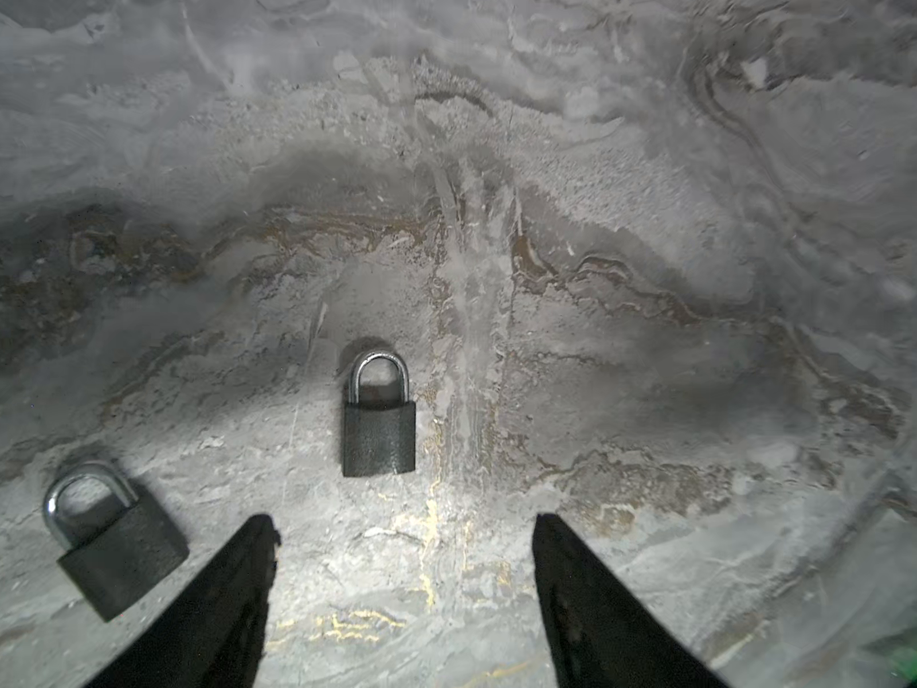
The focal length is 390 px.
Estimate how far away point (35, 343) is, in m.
0.143
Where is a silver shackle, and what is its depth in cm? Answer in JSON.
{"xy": [97, 471], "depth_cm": 14.1}
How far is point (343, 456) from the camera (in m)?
0.171
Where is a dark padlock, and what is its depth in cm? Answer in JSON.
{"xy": [380, 428], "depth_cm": 16.2}
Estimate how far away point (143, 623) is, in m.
0.151
